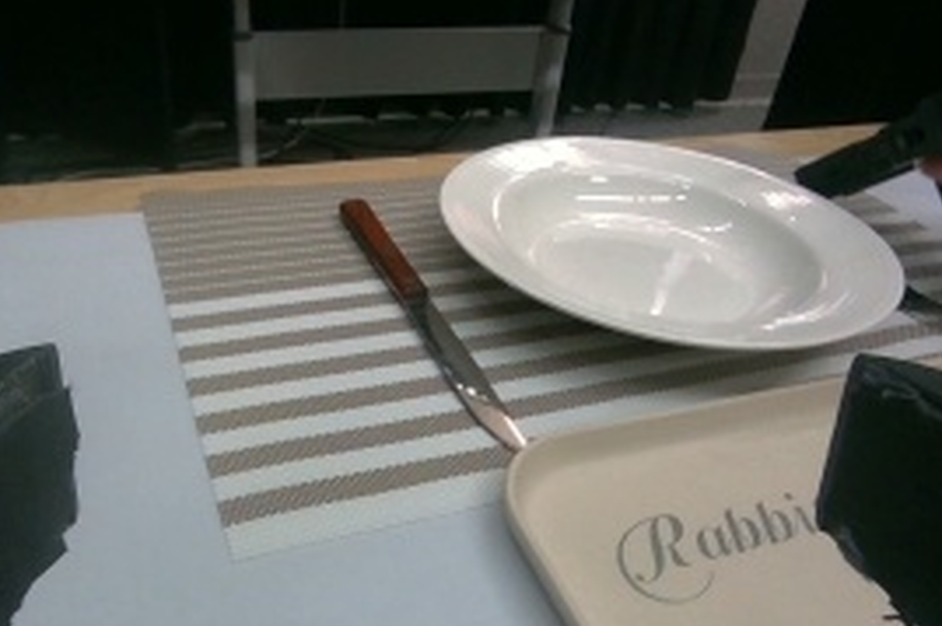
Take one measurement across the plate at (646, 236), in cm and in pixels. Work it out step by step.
Physical span ≈ 20.5 cm
Edge pixels: (443, 199), (903, 291)
Span in the image = sqrt((903 - 443)^2 + (291 - 199)^2) = 469 px
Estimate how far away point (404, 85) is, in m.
1.798
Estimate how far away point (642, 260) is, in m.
0.394
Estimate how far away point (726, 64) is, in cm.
252.5
